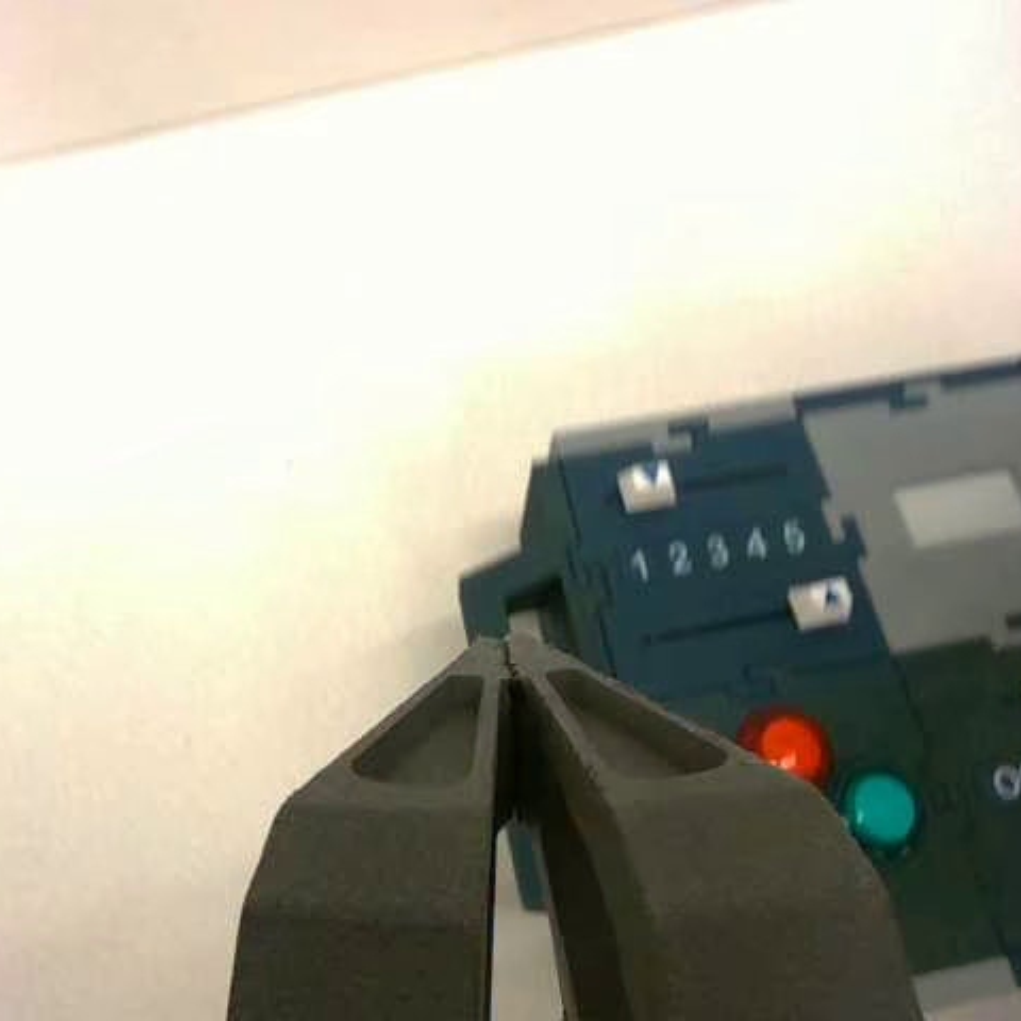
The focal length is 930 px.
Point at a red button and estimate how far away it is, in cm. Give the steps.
Location: (781, 734)
Edges: (747, 719), (830, 761)
Size in the image = √((830 - 747)² + (761 - 719)²) = 93 px
Physical size ≈ 2.9 cm
Distance = focal length × physical size / size in the image = 930 × 2.9 / 93 = 29.0 cm
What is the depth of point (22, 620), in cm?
42.2
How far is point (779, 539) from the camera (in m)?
0.345
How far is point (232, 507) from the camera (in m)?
0.445
